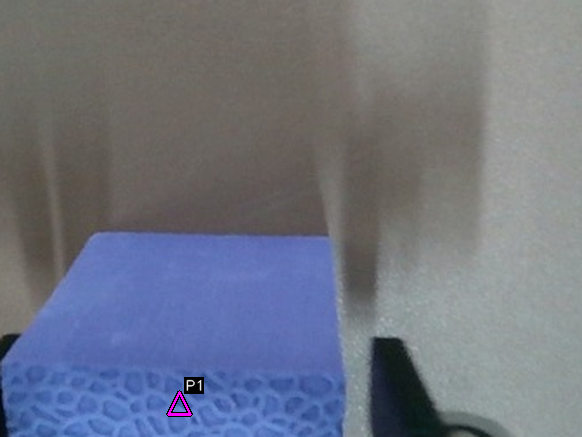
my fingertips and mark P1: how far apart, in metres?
0.053 metres

